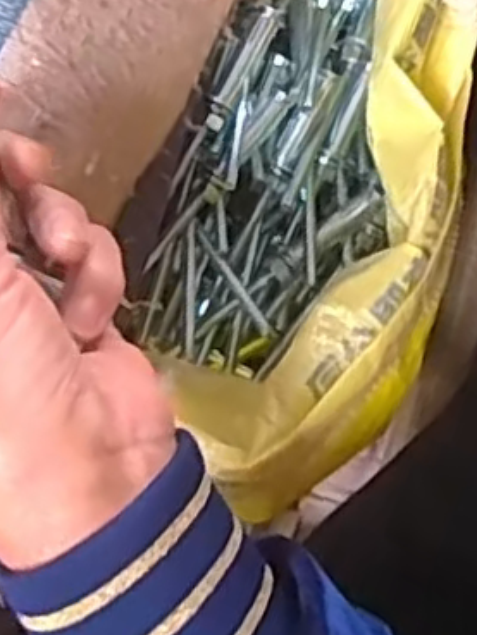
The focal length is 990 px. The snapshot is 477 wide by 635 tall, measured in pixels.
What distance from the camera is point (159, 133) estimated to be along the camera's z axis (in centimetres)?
38.5

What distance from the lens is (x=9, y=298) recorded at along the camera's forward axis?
248 millimetres

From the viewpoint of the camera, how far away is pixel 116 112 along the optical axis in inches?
13.90

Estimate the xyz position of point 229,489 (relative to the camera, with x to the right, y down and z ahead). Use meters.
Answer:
(-0.003, 0.055, 0.337)

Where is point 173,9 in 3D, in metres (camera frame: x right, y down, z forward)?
(-0.025, -0.117, 0.361)

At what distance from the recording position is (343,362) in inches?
13.73

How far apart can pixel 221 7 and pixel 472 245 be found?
0.21 meters

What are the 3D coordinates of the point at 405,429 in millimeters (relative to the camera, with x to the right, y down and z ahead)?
(82, 53, 506)

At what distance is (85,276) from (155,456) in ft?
0.18

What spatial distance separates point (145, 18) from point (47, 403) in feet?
0.56

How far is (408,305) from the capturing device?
1.172ft

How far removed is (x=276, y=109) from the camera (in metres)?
0.43

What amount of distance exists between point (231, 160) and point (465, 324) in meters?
0.16

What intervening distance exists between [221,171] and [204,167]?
0.034 feet

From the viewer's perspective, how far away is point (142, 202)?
393mm

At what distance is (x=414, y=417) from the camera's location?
508 millimetres

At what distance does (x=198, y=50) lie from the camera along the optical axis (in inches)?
15.09
